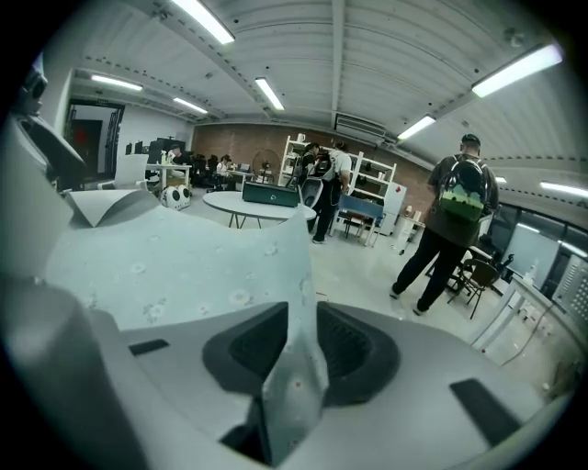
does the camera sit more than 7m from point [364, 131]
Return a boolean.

false

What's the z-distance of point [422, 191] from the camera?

Roughly 3.39m from the viewpoint.

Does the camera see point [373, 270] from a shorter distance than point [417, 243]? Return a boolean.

true

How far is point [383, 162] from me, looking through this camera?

It's 3.47m away.

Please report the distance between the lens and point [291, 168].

It's roughly 3.71m from the lens.

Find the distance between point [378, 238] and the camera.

The camera is 3.25m from point [378, 238].

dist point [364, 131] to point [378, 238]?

Approximately 2.79m.

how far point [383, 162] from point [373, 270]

Somewhere around 3.45m.

